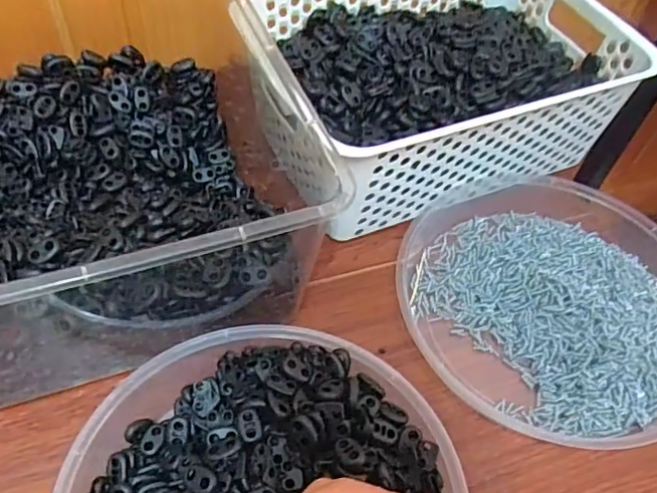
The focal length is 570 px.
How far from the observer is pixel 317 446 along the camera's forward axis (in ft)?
1.037

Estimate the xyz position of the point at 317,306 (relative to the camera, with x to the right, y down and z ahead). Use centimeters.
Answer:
(-0.8, 4.8, 44.1)

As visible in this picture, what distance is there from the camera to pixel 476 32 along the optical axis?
522mm

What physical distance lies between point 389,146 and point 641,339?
0.228 metres

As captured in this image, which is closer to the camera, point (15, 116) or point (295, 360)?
point (295, 360)

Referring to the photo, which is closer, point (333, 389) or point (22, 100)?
point (333, 389)

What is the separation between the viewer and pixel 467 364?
0.415 m

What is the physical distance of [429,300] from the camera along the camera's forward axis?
1.462 feet

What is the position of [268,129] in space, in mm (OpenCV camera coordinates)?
(-53, -103, 522)

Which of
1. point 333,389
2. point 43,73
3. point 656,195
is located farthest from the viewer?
point 656,195

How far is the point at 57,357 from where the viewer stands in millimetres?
378

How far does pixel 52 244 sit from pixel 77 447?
0.127 m

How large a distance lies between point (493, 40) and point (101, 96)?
0.332 meters

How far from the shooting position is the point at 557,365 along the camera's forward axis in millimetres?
407

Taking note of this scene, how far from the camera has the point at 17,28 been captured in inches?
20.32

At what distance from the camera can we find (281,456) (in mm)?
317

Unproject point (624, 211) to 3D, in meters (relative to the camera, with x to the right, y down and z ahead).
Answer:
(0.249, -0.028, 0.491)

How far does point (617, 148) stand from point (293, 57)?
0.587 m

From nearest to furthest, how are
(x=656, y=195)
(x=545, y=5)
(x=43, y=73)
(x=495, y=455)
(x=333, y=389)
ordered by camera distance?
1. (x=333, y=389)
2. (x=495, y=455)
3. (x=43, y=73)
4. (x=545, y=5)
5. (x=656, y=195)

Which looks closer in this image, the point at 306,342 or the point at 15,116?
the point at 306,342

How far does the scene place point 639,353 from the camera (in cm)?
40.2

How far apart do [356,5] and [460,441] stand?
15.13 inches

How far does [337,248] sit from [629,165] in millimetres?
861
